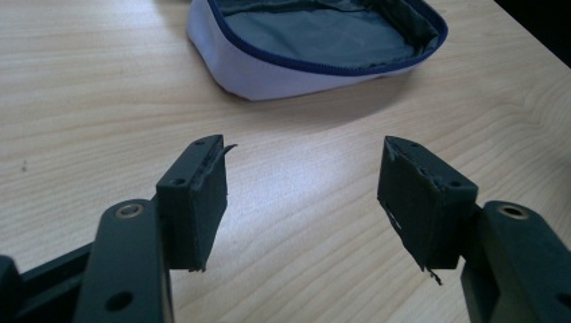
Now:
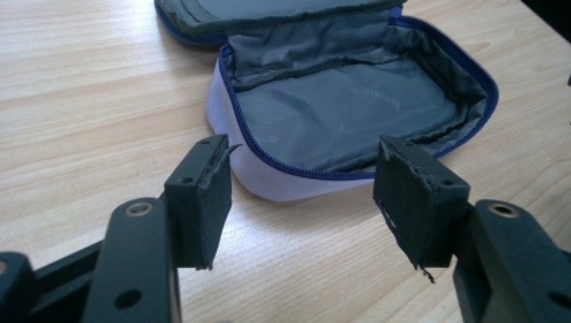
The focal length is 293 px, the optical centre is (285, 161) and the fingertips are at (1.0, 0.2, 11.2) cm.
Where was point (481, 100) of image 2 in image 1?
[433, 38]
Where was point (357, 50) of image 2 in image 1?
out of view
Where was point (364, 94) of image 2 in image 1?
[333, 32]
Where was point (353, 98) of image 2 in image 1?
[323, 34]
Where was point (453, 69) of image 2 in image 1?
[410, 14]
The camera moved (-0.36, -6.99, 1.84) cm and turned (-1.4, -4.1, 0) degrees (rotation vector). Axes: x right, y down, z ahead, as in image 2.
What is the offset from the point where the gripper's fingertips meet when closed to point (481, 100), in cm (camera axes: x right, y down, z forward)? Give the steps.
In image 1: (433, 38)
Lens distortion: small
Without the rotation = (433, 38) rotated by (1.4, 4.1, 0) degrees = (462, 24)
Disparity in y = 24 − 100 = -76 px
Pixels from centre = 24 − 161 = -137 px
Depth = (focal length × move down − pixels from centre × move ahead) / disparity = (293 × (-6.99) − (-137) × 1.84) / (-76) = (-2048.07 − (-252.08)) / (-76) = -1795.99 / (-76) = 23.6 cm
Right of the camera ≈ 15.9 cm
Down from the camera ≈ -5.0 cm
Offset = (right, down, depth) − fingertips = (15.9, -5.0, 23.6) − (1.0, 0.2, 11.2) = (14.9, -5.2, 12.4) cm
Between the fingers? no
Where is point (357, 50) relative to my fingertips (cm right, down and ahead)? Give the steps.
In image 1: out of view, so can't triangulate
Depth ≈ 26.6 cm
Right of the camera = (x − centre x) × depth / focal length = (357 − 285) × 26.6 / 293 = 6.5 cm
Down from the camera = (y − centre y) × depth / focal length = (50 − 161) × 26.6 / 293 = -10.1 cm
Offset = (right, down, depth) − fingertips = (6.5, -10.1, 26.6) − (1.0, 0.2, 11.2) = (5.5, -10.3, 15.4) cm
Between the fingers? no
